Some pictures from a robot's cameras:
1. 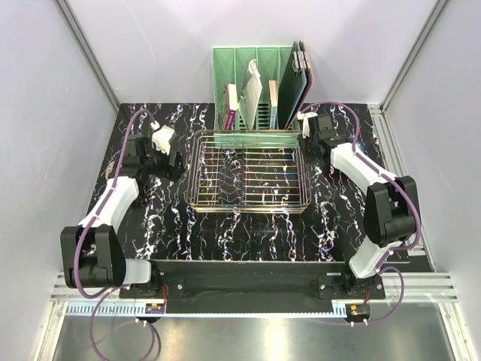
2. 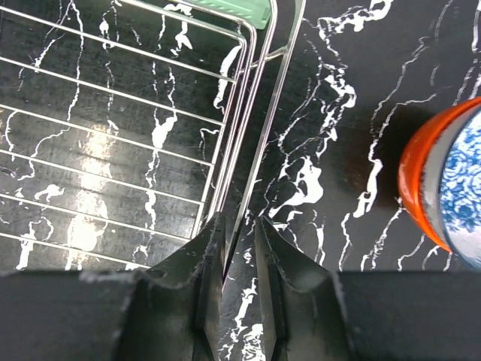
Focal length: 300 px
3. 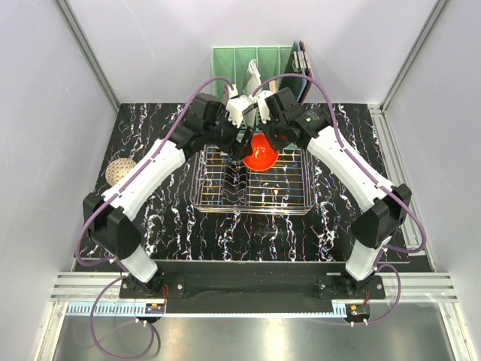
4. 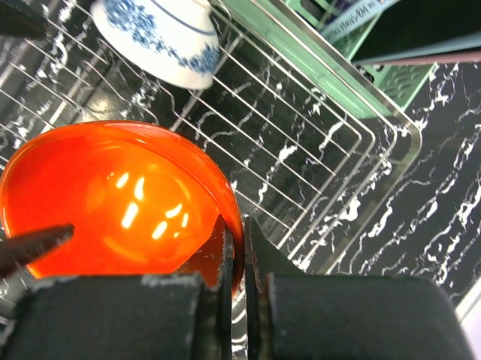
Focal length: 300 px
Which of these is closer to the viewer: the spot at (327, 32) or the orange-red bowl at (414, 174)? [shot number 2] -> The orange-red bowl at (414, 174)
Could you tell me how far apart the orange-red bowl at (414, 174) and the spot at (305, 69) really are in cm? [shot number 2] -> ~11.1 centimetres
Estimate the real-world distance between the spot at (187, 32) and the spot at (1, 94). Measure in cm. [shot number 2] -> ~14.5 centimetres
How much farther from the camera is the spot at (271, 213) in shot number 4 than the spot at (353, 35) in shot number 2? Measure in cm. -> 17.3 centimetres
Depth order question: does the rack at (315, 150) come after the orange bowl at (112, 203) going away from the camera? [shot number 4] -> Yes
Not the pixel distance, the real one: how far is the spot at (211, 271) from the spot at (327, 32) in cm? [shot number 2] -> ~20.3 centimetres
